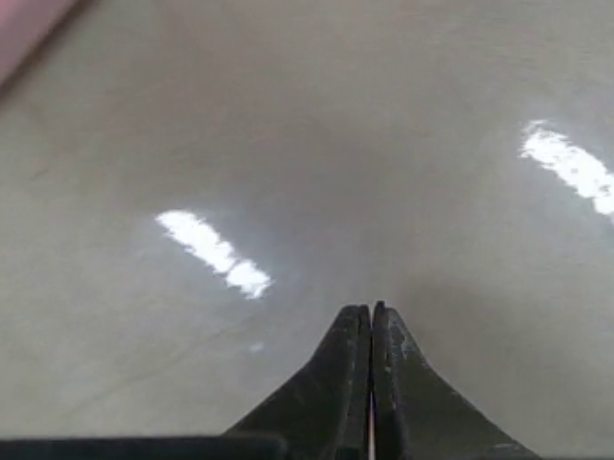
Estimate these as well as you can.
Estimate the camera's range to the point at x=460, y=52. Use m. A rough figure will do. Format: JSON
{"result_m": 0.17}
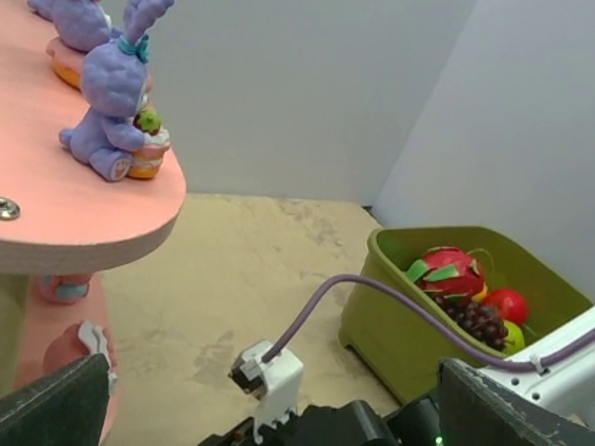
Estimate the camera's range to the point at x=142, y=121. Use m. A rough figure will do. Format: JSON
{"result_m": 0.27}
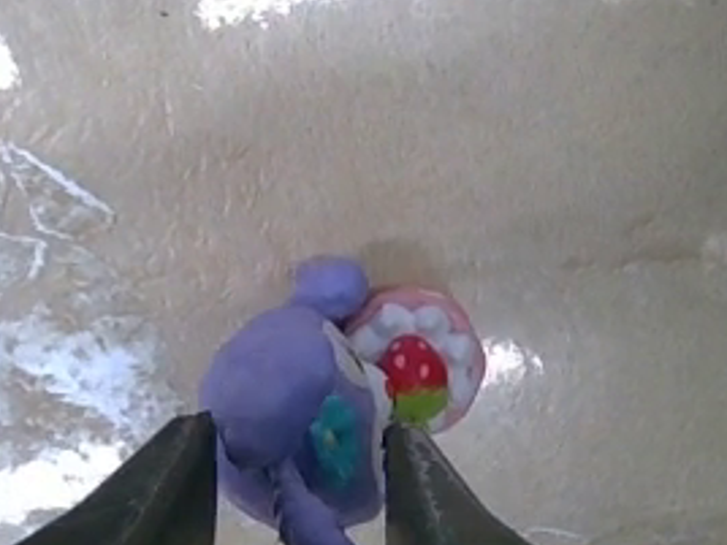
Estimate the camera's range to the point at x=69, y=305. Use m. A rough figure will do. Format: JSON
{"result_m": 0.21}
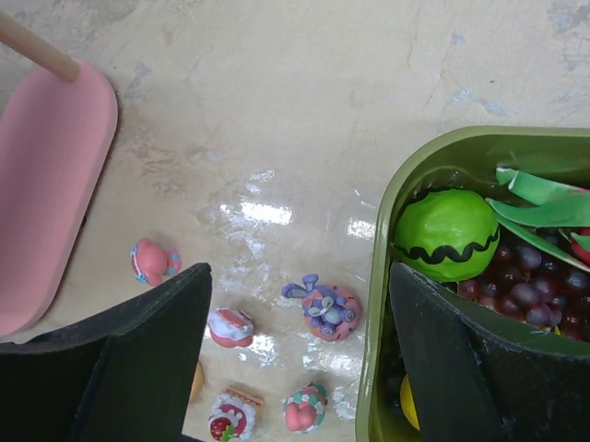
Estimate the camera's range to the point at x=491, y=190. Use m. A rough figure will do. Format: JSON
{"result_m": 0.32}
